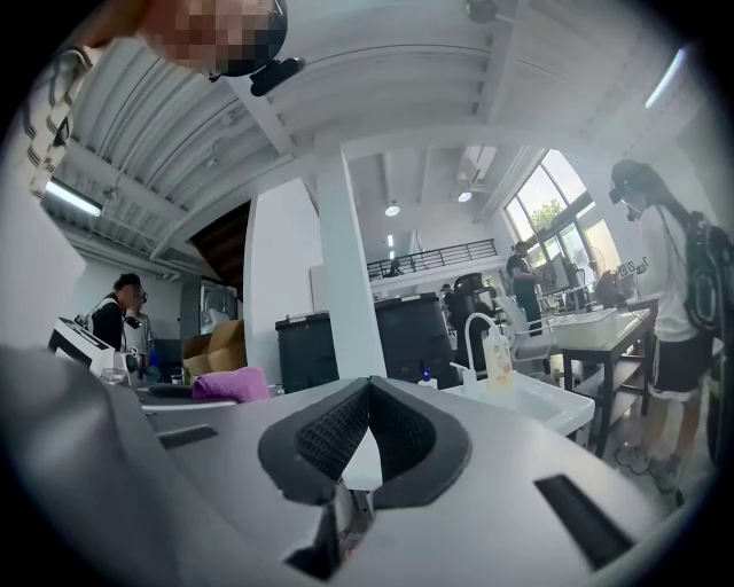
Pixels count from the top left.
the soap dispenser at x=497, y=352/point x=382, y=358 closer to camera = The soap dispenser at x=497, y=352.
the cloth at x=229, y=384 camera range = 12.8 centimetres.
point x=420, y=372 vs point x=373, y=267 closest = Point x=420, y=372.
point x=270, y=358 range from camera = 127.1 centimetres.
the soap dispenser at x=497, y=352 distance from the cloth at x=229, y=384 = 83.5 centimetres.
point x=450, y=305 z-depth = 139.3 centimetres.
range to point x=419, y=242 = 635.5 centimetres.
